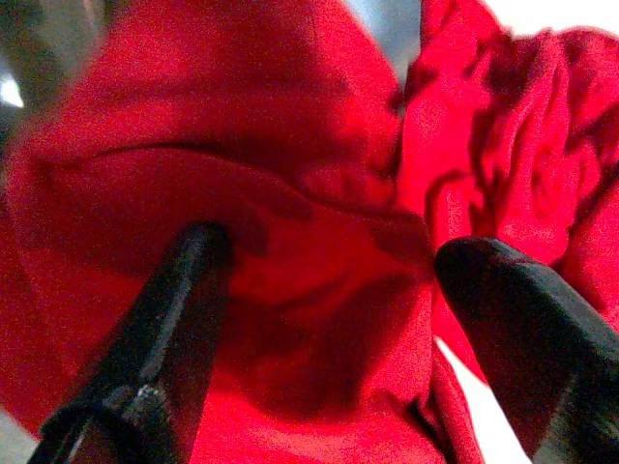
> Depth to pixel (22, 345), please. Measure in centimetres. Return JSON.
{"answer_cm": 8.7}
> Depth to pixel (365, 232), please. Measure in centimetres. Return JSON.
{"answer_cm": 10.7}
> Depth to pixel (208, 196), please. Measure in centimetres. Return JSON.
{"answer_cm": 10.1}
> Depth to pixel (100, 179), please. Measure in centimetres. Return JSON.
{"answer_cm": 9.8}
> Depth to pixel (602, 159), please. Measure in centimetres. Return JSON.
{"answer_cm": 16.2}
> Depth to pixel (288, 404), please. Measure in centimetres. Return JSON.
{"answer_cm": 9.2}
